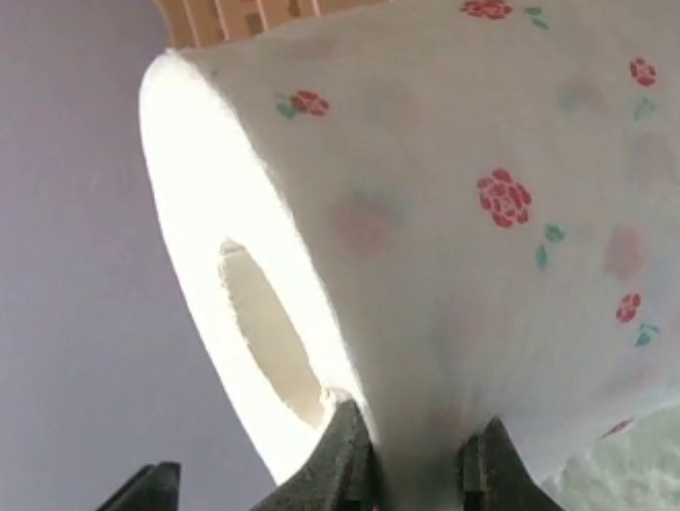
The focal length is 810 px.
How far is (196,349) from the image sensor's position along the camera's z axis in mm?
725

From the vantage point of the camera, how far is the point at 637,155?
0.429ft

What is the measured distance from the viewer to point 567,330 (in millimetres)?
129

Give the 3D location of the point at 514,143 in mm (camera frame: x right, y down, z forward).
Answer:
(27, -17, 126)

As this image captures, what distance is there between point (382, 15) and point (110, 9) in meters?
0.583

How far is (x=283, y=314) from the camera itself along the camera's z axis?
178mm

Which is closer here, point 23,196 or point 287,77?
point 287,77

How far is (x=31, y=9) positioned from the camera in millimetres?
661

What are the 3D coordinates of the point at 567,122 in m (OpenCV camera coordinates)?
(0.037, -0.021, 0.129)

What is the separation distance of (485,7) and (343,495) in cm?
8.7

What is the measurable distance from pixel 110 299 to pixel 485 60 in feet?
1.995

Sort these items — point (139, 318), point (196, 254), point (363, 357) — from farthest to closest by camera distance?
1. point (139, 318)
2. point (196, 254)
3. point (363, 357)

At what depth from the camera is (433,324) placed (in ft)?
0.395

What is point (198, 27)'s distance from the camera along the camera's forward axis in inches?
25.12

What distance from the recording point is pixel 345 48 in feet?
0.441

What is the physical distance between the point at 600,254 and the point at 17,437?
0.649m

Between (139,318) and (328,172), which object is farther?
(139,318)

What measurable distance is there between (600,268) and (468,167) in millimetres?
28

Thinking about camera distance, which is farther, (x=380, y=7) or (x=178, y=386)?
(x=178, y=386)

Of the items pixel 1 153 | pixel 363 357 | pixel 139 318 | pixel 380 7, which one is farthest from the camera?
pixel 139 318

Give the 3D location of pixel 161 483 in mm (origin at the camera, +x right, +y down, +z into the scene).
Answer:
(-107, 139, 503)

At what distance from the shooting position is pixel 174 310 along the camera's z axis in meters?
0.715
